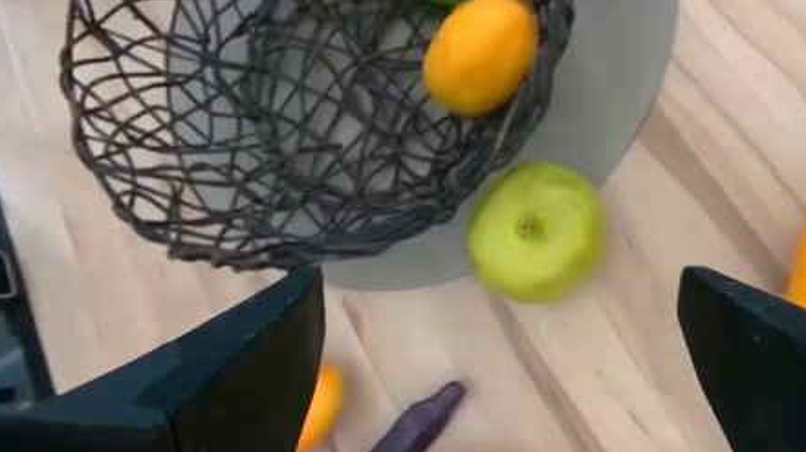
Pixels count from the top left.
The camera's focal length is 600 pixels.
Which way should I slide the crop box to centre the green apple, right or left?
right
Starting at the middle of the photo, does the path to the green apple head away from or towards the left border?
away from
